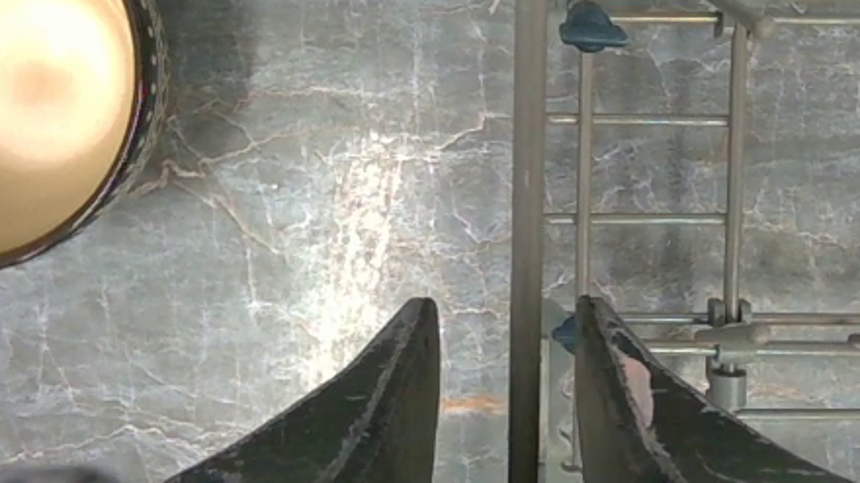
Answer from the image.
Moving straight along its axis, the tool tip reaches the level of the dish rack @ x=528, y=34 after 12 mm.
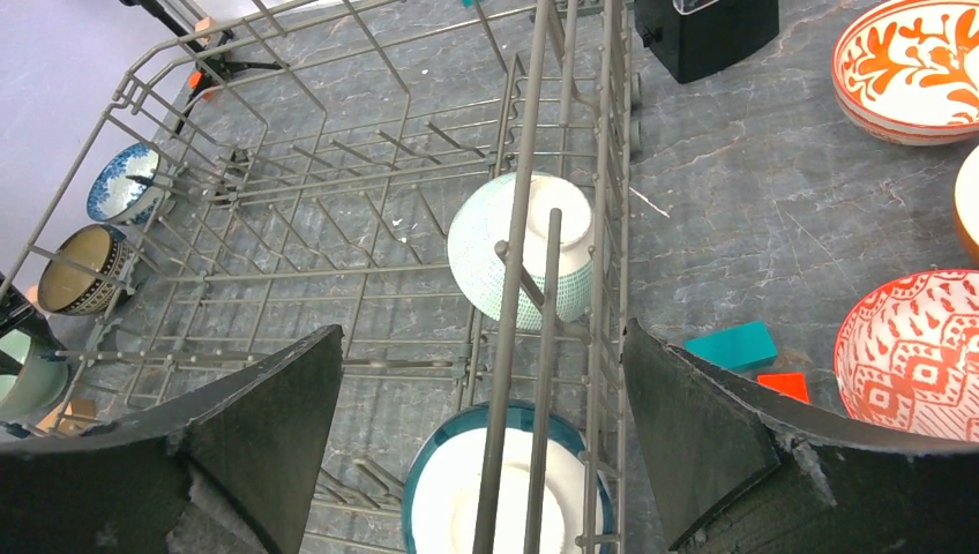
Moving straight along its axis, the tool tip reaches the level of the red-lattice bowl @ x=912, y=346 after 71 mm.
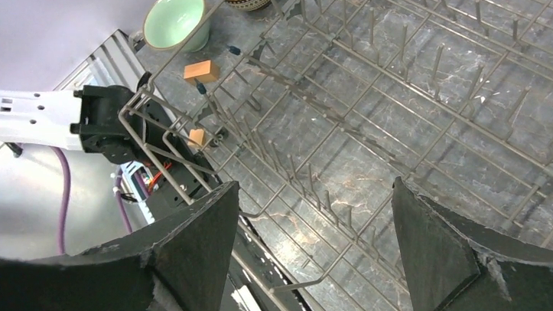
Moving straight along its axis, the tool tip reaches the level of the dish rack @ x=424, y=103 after 239 mm.
